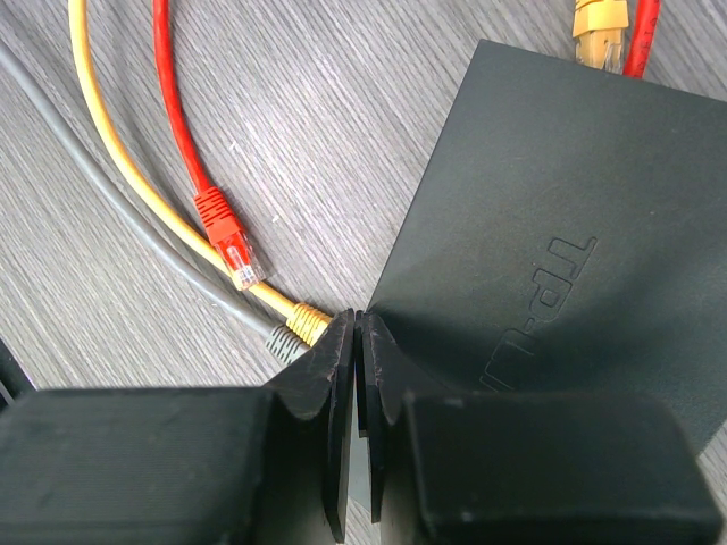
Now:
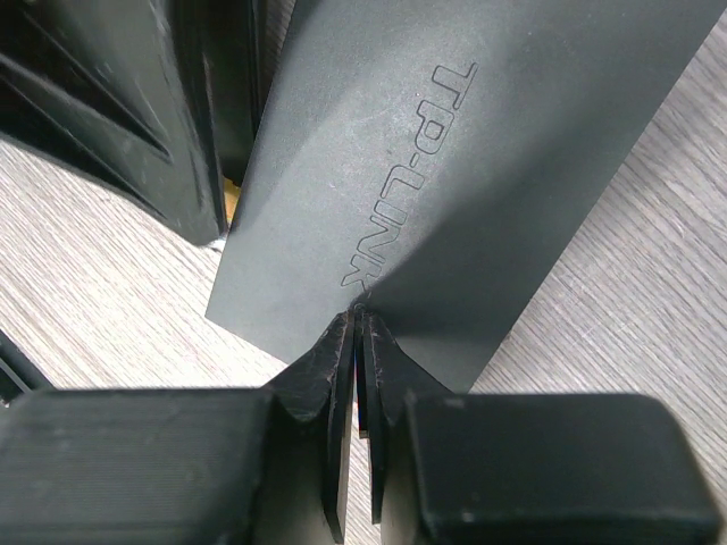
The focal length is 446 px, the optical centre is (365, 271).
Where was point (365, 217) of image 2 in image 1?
hidden
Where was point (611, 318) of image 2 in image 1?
hidden
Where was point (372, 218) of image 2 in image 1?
hidden
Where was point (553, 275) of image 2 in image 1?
hidden
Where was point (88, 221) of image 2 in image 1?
[164, 312]
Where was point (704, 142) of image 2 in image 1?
out of view
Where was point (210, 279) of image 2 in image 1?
hidden
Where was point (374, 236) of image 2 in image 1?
hidden
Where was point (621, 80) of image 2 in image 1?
out of view
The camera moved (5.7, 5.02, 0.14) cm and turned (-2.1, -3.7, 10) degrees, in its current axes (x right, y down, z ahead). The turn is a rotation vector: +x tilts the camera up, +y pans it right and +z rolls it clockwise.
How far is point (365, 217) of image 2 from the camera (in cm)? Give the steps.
Same point in image 1: hidden, so can't triangulate
Depth ≈ 14.0 cm
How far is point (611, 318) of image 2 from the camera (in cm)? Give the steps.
Same point in image 1: hidden, so can't triangulate
Depth ≈ 15.6 cm
